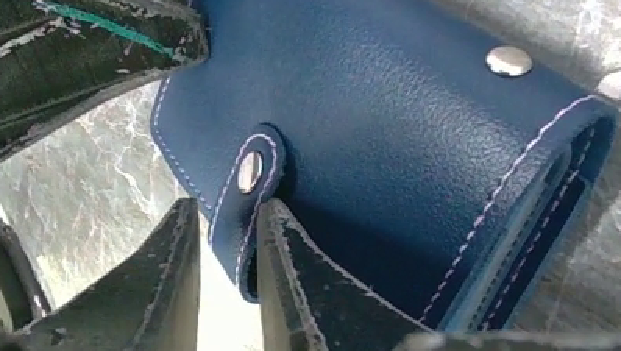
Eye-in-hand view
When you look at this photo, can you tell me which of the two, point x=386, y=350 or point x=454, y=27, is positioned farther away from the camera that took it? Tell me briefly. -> Between point x=386, y=350 and point x=454, y=27, the greater distance from the camera belongs to point x=454, y=27.
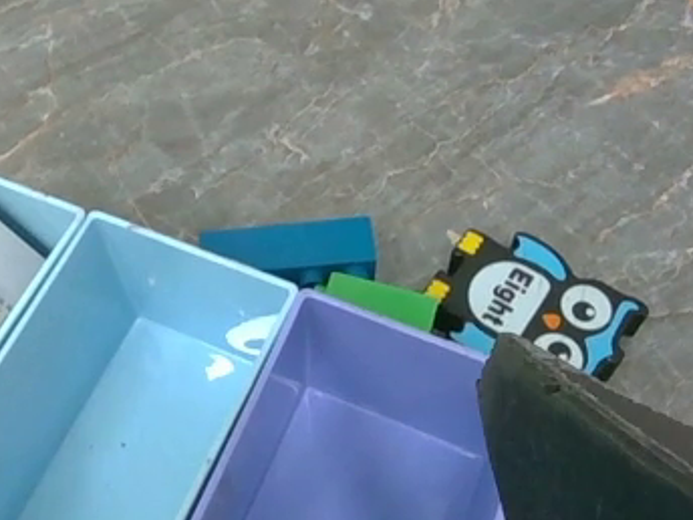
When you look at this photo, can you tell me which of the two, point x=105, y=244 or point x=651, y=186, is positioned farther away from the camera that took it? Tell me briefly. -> Between point x=105, y=244 and point x=651, y=186, the greater distance from the camera belongs to point x=651, y=186.
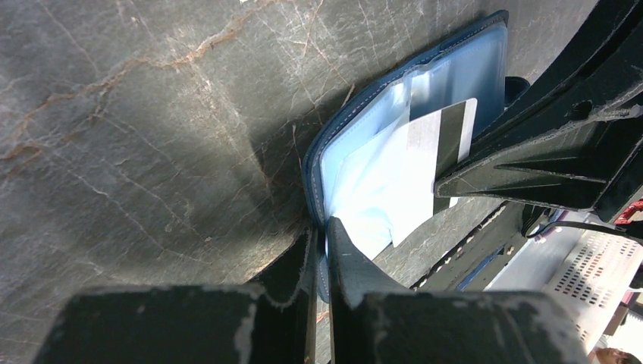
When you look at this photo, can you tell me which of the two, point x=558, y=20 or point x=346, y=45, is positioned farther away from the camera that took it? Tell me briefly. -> Between point x=558, y=20 and point x=346, y=45, the greater distance from the camera belongs to point x=558, y=20.
